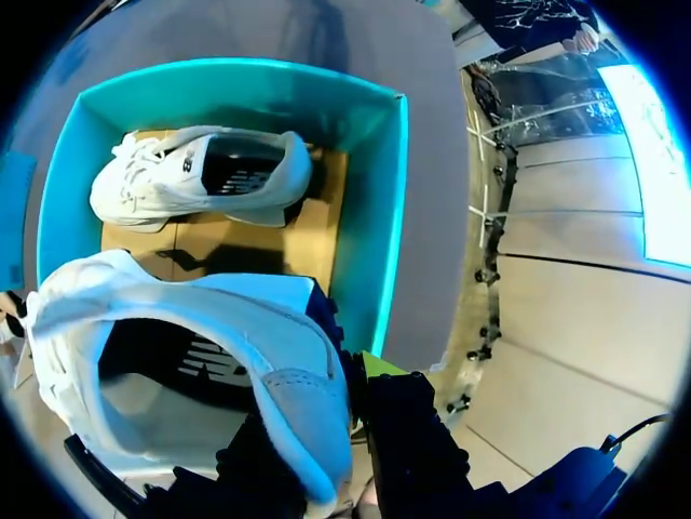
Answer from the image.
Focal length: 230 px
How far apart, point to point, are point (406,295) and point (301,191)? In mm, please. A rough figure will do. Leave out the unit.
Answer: 226
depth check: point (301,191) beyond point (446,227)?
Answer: No
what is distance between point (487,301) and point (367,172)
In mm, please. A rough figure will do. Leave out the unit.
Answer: 1714
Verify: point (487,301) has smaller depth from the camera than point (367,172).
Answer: No
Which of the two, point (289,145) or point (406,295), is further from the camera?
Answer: point (406,295)
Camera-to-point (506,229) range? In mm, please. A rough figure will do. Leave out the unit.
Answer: 1309
